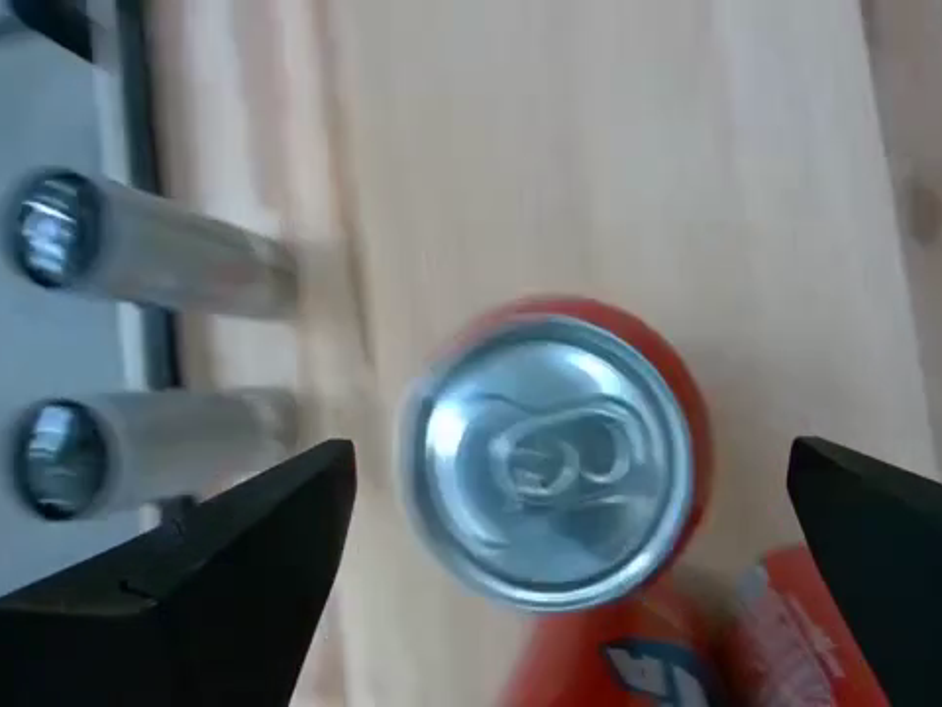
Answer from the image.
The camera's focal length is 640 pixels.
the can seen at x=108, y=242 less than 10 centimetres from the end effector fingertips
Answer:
No.
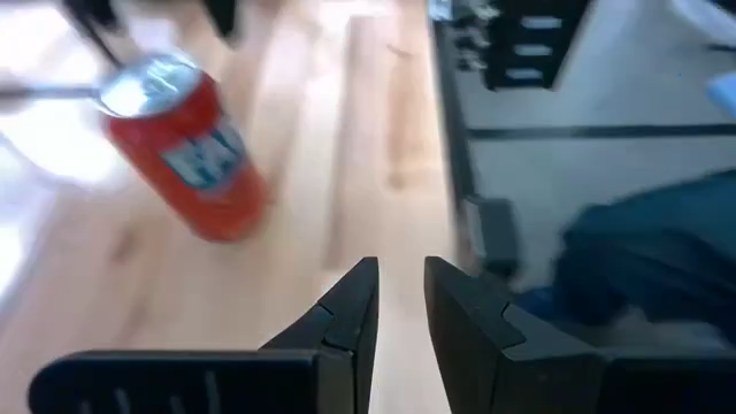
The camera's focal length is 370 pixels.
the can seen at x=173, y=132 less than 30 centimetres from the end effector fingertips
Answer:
Yes.
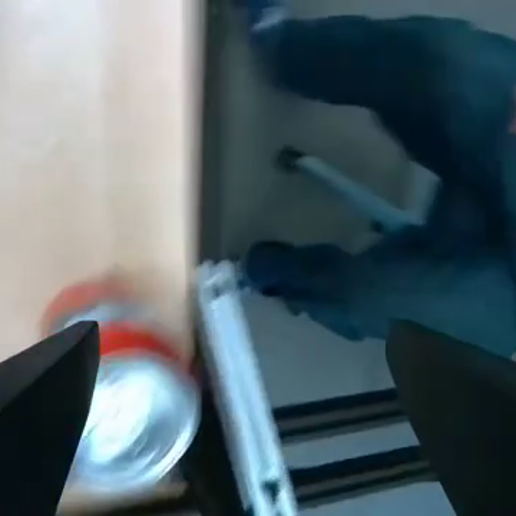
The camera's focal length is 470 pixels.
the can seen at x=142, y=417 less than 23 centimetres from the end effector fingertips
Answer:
Yes.
